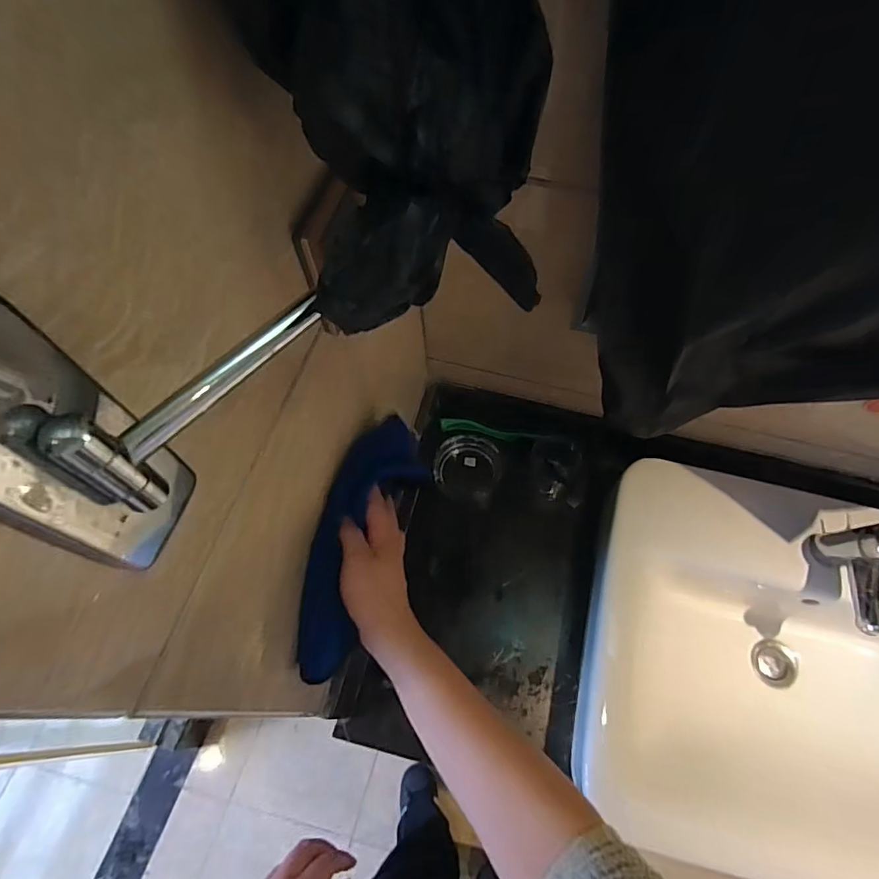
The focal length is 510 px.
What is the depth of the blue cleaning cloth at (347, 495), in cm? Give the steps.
Opposite edges: (412, 430), (300, 677)
Real span ≈ 25.3 cm
Apparent span = √((412 − 300)² + (677 − 430)²) = 271 px
Depth = focal length × real span / apparent span = 510 × 25.3 / 271 = 47.6 cm
